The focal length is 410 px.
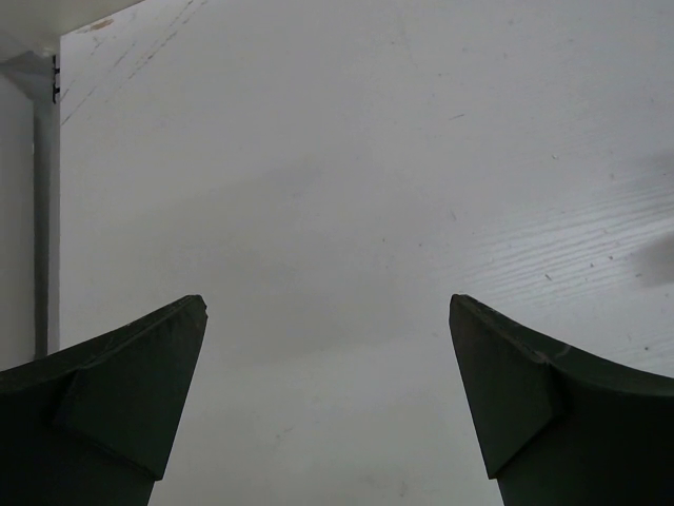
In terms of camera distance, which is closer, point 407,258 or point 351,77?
point 407,258

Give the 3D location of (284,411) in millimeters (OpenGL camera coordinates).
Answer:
(-42, -115, -311)

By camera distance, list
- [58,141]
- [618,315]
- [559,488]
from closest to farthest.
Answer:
[559,488], [618,315], [58,141]

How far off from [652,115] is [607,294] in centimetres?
14.1

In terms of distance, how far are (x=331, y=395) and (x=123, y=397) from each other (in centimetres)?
22.4

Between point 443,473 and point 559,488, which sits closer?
point 559,488

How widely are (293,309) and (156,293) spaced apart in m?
0.131

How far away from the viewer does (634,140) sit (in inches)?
11.81

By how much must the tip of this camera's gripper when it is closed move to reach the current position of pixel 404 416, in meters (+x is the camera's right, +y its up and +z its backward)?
(0.052, -0.095, -0.140)

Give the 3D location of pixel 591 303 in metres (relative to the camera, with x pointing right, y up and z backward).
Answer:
(0.172, -0.030, -0.279)

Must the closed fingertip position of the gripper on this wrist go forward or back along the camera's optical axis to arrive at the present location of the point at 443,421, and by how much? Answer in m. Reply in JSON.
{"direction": "forward", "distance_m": 0.133}

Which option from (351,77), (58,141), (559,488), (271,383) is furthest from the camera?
(58,141)

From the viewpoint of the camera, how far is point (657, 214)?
283mm

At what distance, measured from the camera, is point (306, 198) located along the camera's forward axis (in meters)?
0.352

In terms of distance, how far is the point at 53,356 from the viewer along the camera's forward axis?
3.60 inches

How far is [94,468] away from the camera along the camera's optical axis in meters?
0.085

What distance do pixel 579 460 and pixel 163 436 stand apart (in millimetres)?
105

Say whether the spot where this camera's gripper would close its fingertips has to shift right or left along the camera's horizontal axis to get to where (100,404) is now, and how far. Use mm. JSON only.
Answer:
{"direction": "left", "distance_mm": 45}

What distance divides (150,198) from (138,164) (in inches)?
1.68

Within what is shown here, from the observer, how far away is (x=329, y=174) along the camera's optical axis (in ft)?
1.157

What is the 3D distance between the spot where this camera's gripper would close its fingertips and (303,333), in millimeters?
179

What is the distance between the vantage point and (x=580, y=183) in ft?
0.988

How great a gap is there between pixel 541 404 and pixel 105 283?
0.395m

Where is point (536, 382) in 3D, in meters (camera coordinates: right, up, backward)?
(0.040, -0.025, -0.084)

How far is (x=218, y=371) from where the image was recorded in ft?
1.087

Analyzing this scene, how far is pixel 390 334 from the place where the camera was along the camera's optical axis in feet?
1.006

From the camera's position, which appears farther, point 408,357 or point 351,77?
point 351,77
